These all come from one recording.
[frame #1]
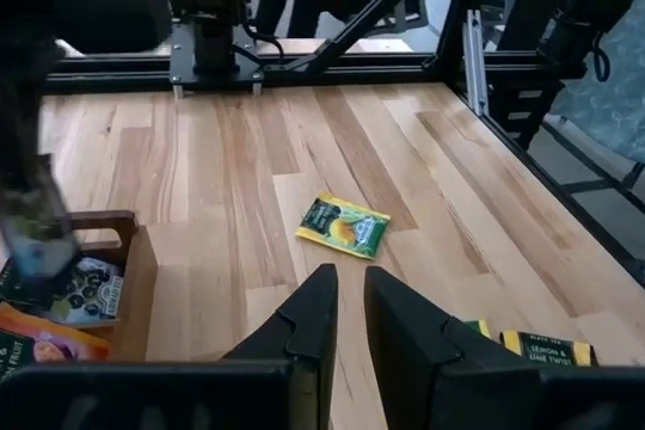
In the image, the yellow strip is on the right.
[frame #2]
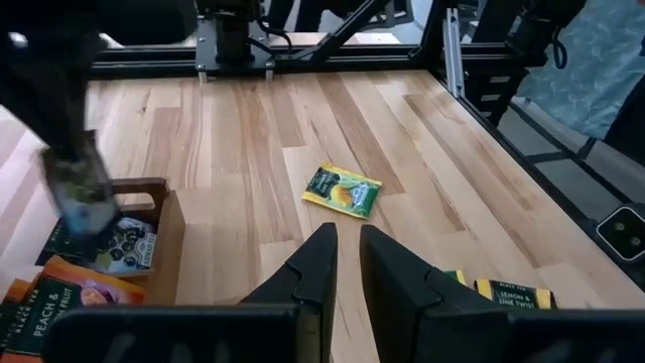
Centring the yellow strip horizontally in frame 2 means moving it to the left.
